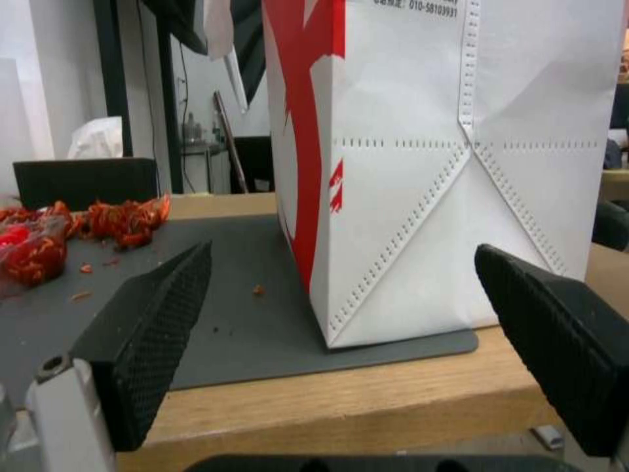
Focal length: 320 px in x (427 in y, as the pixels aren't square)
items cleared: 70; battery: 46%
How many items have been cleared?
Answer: 70 items
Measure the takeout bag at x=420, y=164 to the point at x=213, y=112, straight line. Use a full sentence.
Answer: A string stretched from the takeout bag at x=420, y=164 to the point at x=213, y=112 would measure 271.5 cm.
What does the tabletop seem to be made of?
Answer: It seems to be made of wood.
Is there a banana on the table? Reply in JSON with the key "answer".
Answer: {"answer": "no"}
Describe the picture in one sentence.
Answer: Two black gripper fingers face a large white and red bag standing on a dark mat on a wooden table, with a pile of reddish food scraps to the left.
